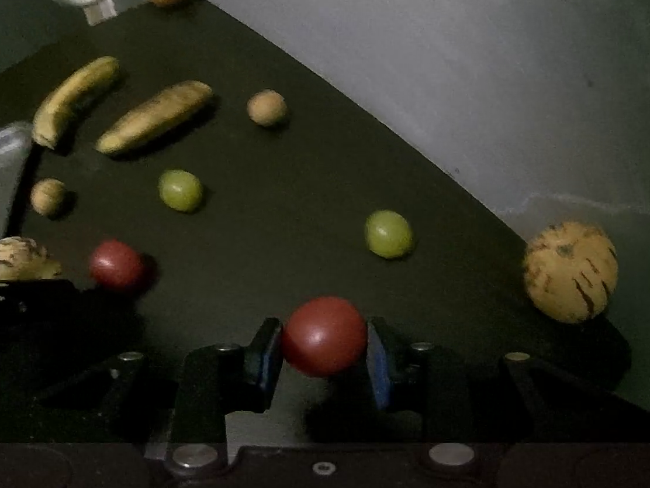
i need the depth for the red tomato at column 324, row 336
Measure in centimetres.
13.7 centimetres.
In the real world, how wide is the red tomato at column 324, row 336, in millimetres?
29 millimetres.
